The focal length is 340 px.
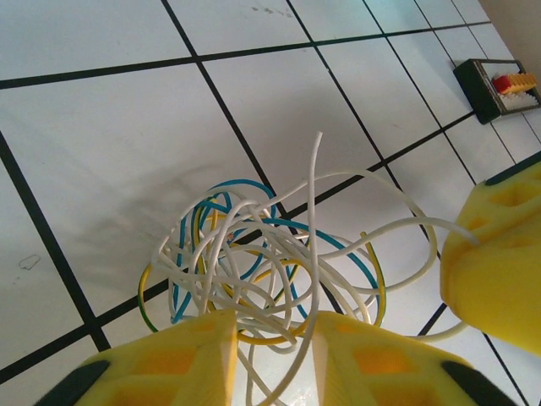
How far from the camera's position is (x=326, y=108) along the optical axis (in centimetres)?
22.4

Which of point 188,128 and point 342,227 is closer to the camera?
point 188,128

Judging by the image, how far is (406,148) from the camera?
25.6 centimetres

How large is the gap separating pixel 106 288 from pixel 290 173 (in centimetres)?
10.9

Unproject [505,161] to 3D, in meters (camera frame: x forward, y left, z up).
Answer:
(0.337, -0.241, 0.044)

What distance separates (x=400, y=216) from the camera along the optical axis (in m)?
0.224

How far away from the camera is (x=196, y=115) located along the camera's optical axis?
6.73 inches

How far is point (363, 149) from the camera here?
0.229 m

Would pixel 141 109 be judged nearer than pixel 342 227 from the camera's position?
Yes

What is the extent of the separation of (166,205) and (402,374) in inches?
4.54

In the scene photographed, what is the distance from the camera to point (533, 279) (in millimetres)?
64

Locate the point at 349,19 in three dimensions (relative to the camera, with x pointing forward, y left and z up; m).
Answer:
(0.278, -0.068, 0.155)

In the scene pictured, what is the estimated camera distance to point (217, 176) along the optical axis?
0.165 m

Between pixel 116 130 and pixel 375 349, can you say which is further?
pixel 116 130

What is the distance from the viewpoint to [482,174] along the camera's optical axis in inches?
11.94

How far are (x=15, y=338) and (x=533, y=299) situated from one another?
143 mm

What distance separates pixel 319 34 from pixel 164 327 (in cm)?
22.7

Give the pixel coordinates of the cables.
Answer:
[262,262]
